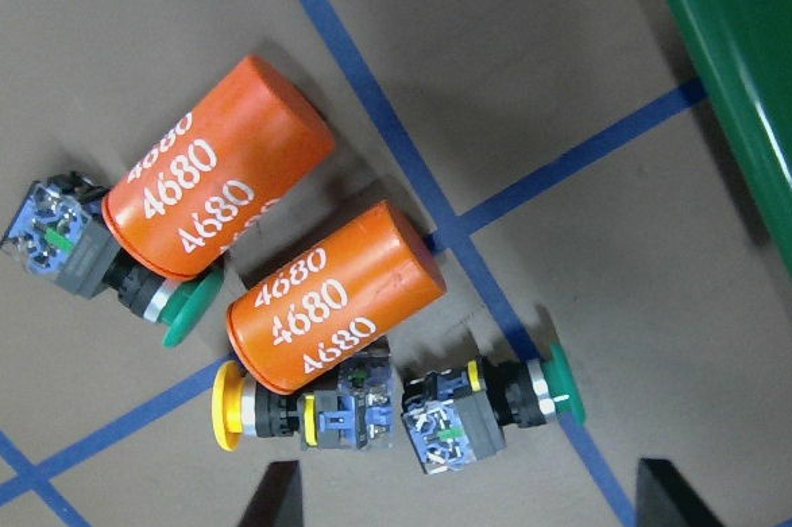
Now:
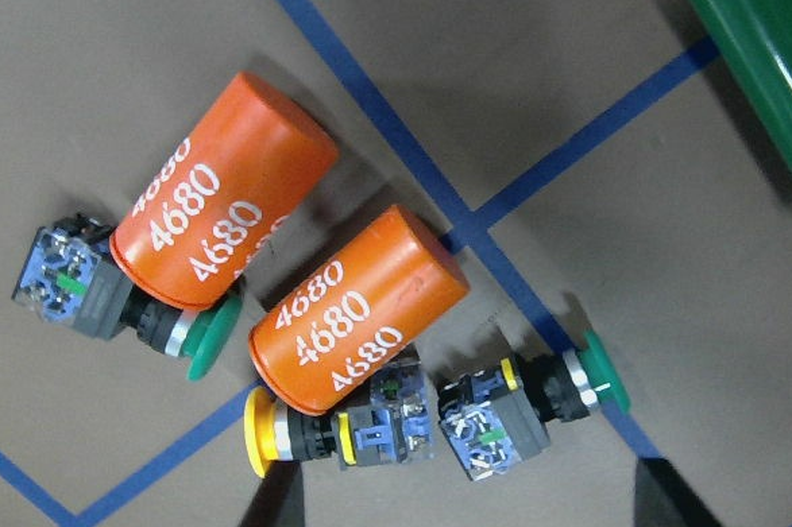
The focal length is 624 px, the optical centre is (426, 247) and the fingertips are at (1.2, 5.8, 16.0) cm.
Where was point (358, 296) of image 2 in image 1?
[338, 285]
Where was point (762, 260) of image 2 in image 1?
[727, 296]
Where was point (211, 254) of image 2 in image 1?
[200, 227]
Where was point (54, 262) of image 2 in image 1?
[45, 216]
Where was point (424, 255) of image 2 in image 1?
[406, 253]
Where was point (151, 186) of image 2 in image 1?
[149, 155]
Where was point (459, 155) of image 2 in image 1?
[451, 160]
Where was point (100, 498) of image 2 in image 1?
[61, 450]
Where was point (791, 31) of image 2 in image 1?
[775, 84]
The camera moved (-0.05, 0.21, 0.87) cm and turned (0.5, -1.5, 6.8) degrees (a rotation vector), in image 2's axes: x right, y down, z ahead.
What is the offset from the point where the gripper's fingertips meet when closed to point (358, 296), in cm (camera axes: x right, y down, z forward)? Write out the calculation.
Match in image 1: (338, 285)
Lens distortion: small
With the camera's turn undone = (338, 285) rotated by (-0.5, 1.5, -6.8) degrees = (360, 299)
Shift in y = 299 - 296 = 3 px, too small to triangulate
Depth ≈ 22.9 cm
Right of the camera = (x - centre x) * depth / focal length = (358 - 426) * 22.9 / 624 = -2.5 cm
Down from the camera = (y - centre y) * depth / focal length = (296 - 247) * 22.9 / 624 = 1.8 cm
From the fingertips = (right, down, depth) - fingertips = (-2.5, 1.8, 22.9) - (1.2, 5.8, 16.0) = (-3.7, -4.0, 6.9) cm
If I closed now, would that point be between the fingertips? no
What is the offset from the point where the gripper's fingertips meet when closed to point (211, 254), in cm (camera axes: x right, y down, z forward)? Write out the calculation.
Match in image 1: (200, 227)
Lens distortion: small
With the camera's turn undone = (200, 227) rotated by (-0.5, 1.5, -6.8) degrees = (218, 258)
Shift in x = 218 - 211 = 7 px, too small to triangulate
Depth ≈ 22.1 cm
Right of the camera = (x - centre x) * depth / focal length = (211 - 426) * 22.1 / 624 = -7.6 cm
Down from the camera = (y - centre y) * depth / focal length = (254 - 247) * 22.1 / 624 = 0.2 cm
From the fingertips = (right, down, depth) - fingertips = (-7.6, 0.2, 22.1) - (1.2, 5.8, 16.0) = (-8.8, -5.6, 6.1) cm
If I closed now, would that point be between the fingertips? no
